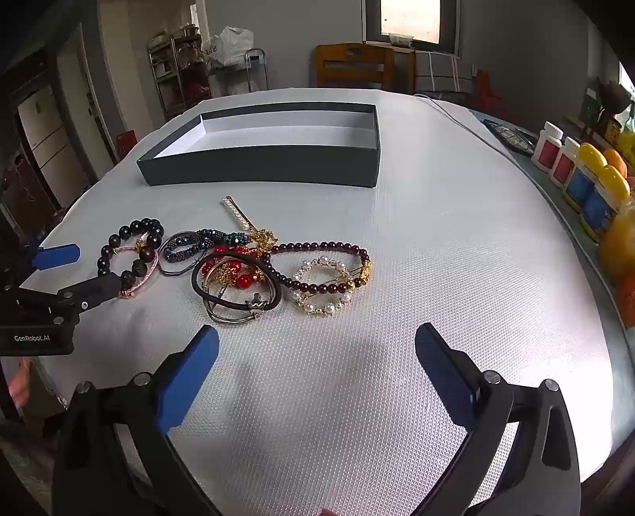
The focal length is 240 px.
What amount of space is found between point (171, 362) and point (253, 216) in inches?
6.06

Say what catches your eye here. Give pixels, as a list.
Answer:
- black hair tie [235,303]
- pearl ring [330,308]
- dark red bead strand [316,246]

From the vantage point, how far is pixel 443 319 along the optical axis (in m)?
0.136

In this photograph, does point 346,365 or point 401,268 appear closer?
point 346,365

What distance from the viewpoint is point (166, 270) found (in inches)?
6.79

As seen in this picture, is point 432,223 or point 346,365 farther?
point 432,223

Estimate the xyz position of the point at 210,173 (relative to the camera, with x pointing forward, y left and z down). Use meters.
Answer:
(0.242, 0.115, -0.097)

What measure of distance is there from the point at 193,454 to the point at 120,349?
0.307 ft

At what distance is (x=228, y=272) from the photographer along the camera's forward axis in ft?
0.515

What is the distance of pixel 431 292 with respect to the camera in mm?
150

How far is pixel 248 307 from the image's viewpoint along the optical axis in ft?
0.460

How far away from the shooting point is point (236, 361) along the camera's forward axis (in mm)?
127

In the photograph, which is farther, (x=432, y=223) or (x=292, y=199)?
(x=292, y=199)

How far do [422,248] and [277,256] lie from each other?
110 mm

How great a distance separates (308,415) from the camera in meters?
0.107

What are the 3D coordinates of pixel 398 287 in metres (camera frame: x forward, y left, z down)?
(0.154, -0.055, 0.018)

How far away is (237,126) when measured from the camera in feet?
1.151

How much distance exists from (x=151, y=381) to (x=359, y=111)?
1.233ft
